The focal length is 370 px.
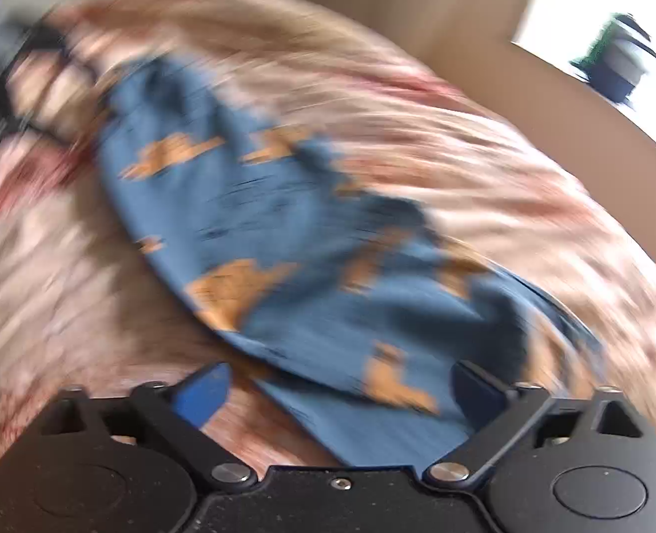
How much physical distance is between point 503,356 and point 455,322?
0.138 feet

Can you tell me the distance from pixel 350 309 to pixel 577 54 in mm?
1771

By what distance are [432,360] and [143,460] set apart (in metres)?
0.215

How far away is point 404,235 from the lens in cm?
28.9

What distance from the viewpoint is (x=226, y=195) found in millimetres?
305

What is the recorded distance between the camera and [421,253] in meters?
0.282

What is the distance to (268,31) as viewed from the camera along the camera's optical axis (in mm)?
534

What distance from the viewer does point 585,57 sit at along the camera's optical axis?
114.9 cm

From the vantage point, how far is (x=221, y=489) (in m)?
0.052

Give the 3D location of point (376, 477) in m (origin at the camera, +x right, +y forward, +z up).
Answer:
(0.008, 0.056, -0.036)

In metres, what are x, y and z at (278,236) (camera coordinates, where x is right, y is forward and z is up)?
(-0.038, 0.286, 0.023)

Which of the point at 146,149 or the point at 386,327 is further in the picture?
the point at 146,149

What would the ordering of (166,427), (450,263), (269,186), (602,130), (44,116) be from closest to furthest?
(166,427) → (450,263) → (269,186) → (44,116) → (602,130)

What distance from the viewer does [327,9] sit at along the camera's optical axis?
1.792m

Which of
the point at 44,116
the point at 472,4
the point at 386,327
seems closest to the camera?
the point at 386,327

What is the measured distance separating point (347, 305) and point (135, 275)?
0.509ft

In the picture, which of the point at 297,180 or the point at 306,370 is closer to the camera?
the point at 306,370

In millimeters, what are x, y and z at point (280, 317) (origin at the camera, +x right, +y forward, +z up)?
(-31, 240, -33)

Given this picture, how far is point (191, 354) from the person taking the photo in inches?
8.52

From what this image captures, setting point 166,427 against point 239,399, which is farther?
point 239,399

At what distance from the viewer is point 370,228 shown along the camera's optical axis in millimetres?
302

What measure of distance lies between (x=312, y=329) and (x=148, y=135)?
0.875 ft

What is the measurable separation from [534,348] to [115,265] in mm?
316
